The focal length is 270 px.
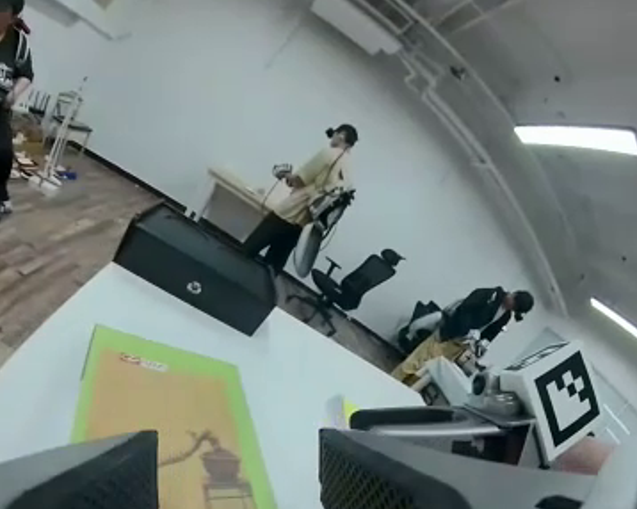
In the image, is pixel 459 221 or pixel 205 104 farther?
pixel 459 221

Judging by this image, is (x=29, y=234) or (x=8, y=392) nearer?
(x=8, y=392)

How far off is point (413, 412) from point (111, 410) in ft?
0.84

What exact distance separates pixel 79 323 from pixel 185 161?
328.9 cm

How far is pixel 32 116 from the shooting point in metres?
1.56

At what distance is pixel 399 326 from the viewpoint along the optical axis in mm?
4297

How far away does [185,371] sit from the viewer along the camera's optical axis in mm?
211

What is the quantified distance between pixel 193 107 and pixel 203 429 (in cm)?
348.5

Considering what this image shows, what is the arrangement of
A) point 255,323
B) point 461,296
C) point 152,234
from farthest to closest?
point 461,296 > point 255,323 > point 152,234

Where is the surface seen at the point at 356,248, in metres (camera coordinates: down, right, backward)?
(-0.088, 0.520, -3.778)

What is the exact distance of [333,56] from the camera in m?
2.99

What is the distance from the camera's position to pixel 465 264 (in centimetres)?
419.5

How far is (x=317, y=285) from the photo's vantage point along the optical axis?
2.96 metres

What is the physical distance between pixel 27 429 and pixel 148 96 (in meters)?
3.67

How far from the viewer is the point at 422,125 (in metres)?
3.48

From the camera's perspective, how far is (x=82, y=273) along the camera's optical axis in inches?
44.46

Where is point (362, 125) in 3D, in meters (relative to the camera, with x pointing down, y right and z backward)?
(-1.577, 0.575, -3.322)

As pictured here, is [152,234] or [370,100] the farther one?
[370,100]

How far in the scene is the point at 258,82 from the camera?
289.9 cm

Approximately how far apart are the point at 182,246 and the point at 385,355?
13.225 feet

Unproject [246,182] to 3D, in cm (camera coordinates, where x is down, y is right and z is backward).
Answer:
(-90.1, -84.4, -320.6)

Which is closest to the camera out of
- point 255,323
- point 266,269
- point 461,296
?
point 255,323

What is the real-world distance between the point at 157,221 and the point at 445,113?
3.45m
